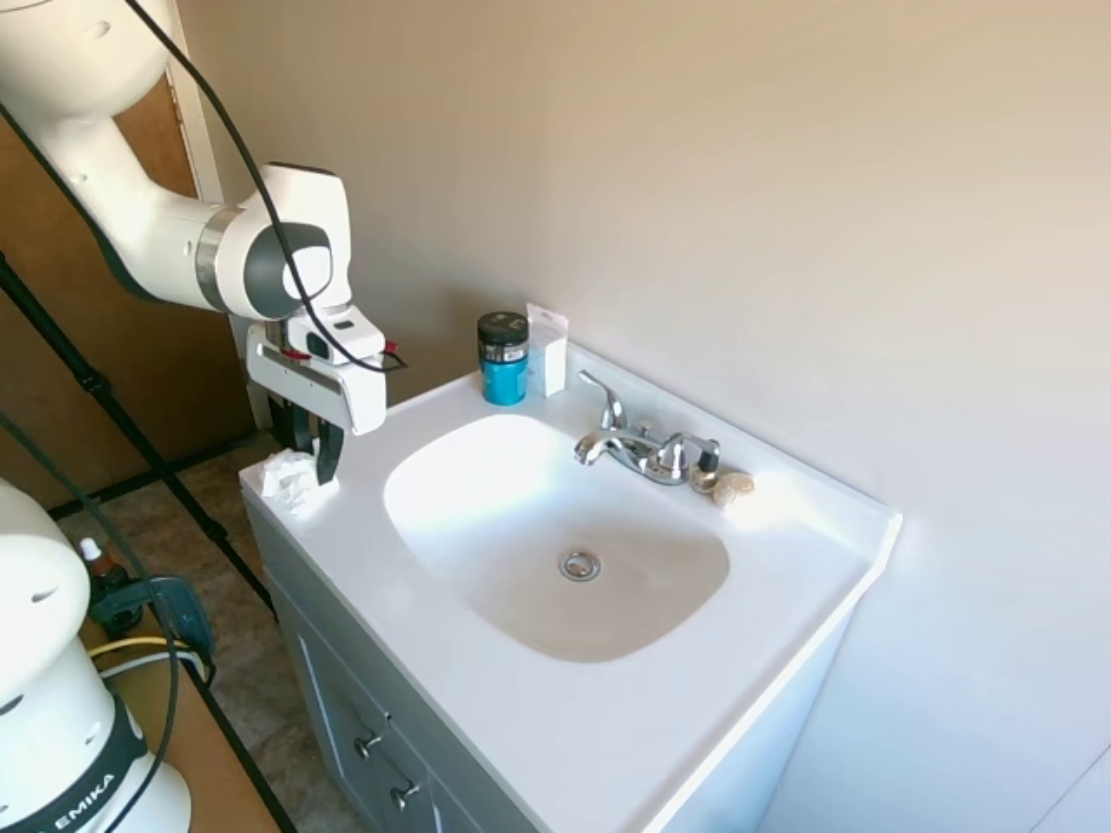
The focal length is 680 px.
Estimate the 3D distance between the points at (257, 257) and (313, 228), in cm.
7.2
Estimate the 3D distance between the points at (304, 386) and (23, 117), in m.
0.337
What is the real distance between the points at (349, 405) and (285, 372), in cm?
11.4
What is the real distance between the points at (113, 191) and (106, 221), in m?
0.027
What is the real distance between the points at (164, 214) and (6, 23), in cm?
22.6
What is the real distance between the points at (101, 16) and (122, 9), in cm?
1.2
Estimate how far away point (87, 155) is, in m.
0.503
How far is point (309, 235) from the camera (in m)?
0.599
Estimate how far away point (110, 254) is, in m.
0.577
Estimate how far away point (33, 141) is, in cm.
48.0
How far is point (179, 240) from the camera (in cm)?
56.6
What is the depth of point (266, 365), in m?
0.763
